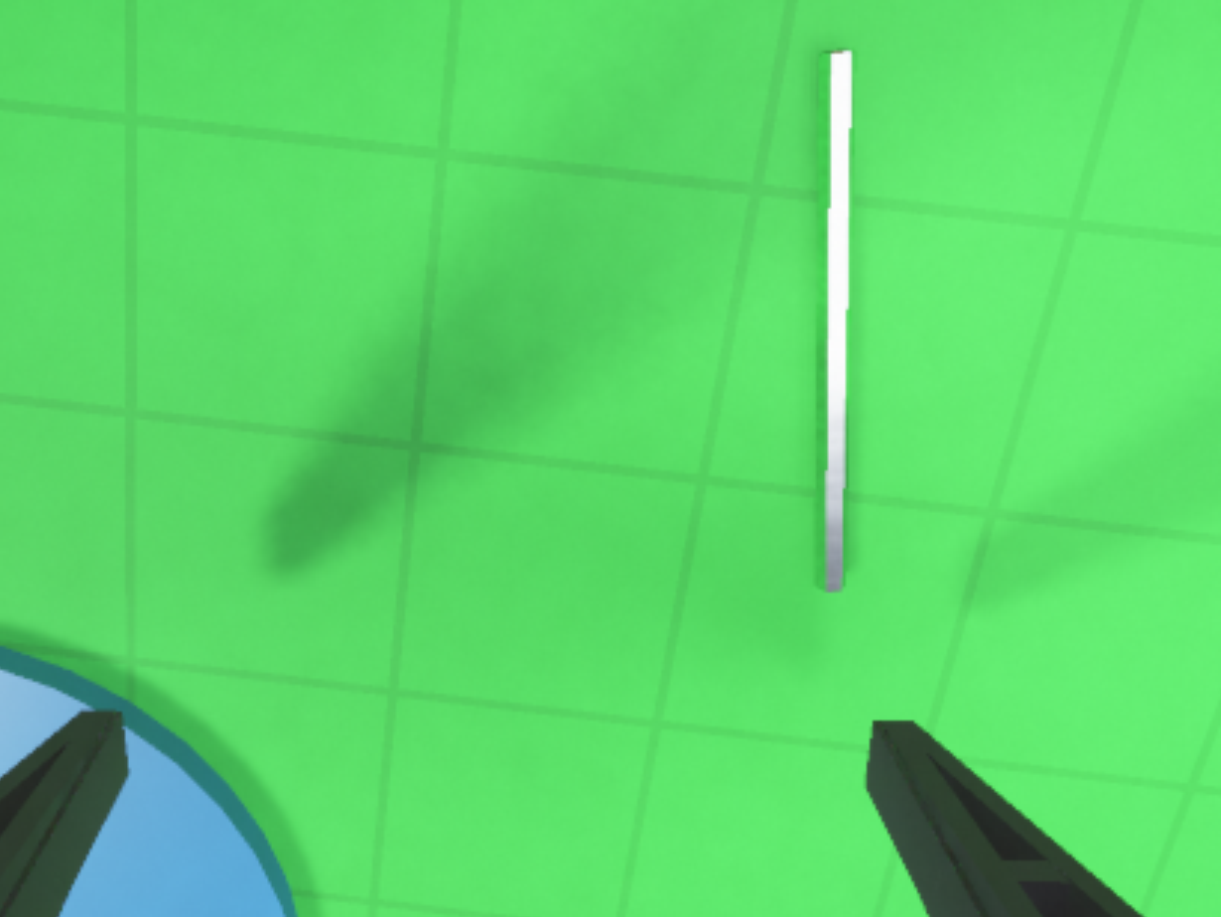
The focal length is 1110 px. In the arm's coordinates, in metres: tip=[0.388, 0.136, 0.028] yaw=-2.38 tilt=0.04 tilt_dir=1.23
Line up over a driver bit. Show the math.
Driver bit: at (835, 314)
Where the gripper would land: (500, 652)
Offset right in the picture ~ 0.032 m
Offset up in the picture ~ 0.041 m
Picture right, in the arm's axes = (cos(yaw), sin(yaw)) = (cos(-2.38), sin(-2.38)) = (-0.724, -0.690)
Picture up, in the arm's axes = (-sin(yaw), cos(yaw)) = (0.690, -0.724)
Move = offset right * picture right + offset up * picture up = 0.032 * (-0.724, -0.690) + 0.041 * (0.690, -0.724) = (0.005, -0.052) m
Goal = tip + move = (0.388, 0.136) + (0.005, -0.052) = (0.393, 0.084) m
Distance to move = sqrt(0.005**2 + (-0.052)**2) = 0.052 m
Lined up before moving (within 0.02 m)? 0.052 >= 0.02, so no
